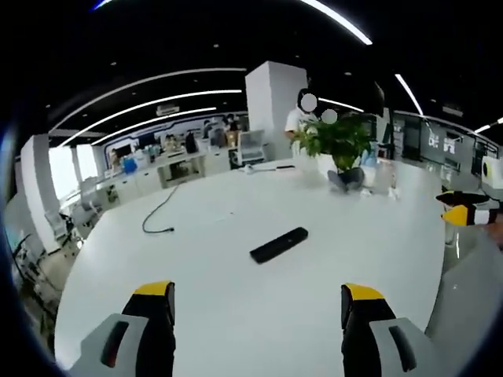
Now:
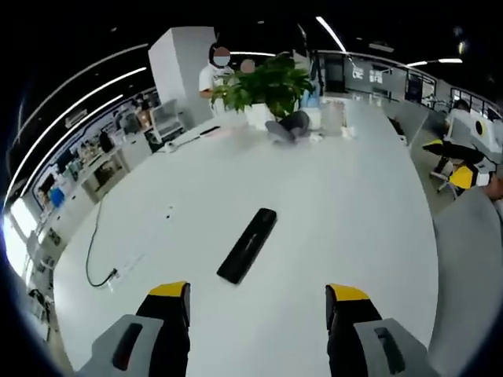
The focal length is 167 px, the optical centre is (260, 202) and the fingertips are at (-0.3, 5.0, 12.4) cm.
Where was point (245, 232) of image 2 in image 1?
[283, 235]
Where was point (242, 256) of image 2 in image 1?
[275, 248]
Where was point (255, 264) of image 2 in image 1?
[280, 257]
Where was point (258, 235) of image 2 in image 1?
[291, 241]
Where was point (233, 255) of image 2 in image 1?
[268, 246]
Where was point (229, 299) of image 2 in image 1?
[252, 272]
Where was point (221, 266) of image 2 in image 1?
[255, 249]
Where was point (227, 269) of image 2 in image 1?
[260, 252]
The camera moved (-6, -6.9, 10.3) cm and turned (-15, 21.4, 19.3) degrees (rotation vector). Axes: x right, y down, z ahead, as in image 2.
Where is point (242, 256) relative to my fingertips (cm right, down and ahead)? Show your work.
Match in image 1: (275, 248)
Lens distortion: small
With the camera's turn undone = (275, 248) rotated by (15, -21.4, -19.3) degrees = (220, 207)
Shift in y = 207 - 256 = -49 px
Pixels from centre = 207 - 202 = 5 px
Depth = (focal length × move down - pixels from centre × move ahead) / shift = (167 × (-6.9) - 5 × 10.3) / (-49) = (-1152.3 - 51.5) / (-49) = -1203.8 / (-49) = 24.6 cm
Right of the camera ≈ -2.8 cm
Down from the camera ≈ 8.3 cm
From the fingertips = (right, down, depth) - fingertips = (-2.8, 8.3, 24.6) - (-0.3, 5.0, 12.4) = (-2.5, 3.3, 12.2) cm
Between the fingers? no
